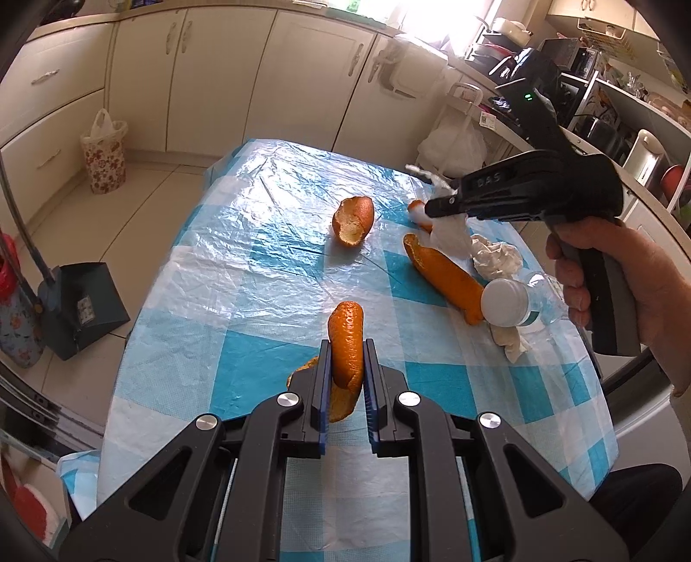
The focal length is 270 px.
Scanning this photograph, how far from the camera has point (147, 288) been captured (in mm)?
574

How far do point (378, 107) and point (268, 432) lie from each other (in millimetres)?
1068

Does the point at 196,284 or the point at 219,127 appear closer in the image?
the point at 196,284

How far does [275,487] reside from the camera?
44 mm

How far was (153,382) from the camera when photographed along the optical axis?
9.9 cm

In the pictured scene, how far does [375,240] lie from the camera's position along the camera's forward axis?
245 millimetres

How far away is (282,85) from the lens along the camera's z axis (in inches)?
30.57

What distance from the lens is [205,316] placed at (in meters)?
0.136

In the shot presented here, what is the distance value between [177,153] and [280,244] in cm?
112.7

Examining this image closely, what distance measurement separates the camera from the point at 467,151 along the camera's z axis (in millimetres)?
742

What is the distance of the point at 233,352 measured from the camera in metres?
0.129

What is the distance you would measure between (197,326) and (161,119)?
3.868ft

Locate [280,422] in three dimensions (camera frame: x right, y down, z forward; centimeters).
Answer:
(-1.7, 4.0, 6.6)

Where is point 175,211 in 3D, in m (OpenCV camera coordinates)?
(-0.597, -0.246, 0.788)

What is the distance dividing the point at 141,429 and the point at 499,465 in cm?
13.7

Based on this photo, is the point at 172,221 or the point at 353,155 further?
the point at 353,155

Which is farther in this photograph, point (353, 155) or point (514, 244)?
point (353, 155)

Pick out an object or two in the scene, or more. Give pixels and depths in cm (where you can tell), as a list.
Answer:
- floral bin (108, 155)
- dark dustpan (82, 306)
- curved orange peel (344, 321): 12.1 cm
- napkin (449, 233): 21.6 cm
- blue-checked tablecloth (242, 276): 16.4 cm
- clear plastic bottle (505, 298)
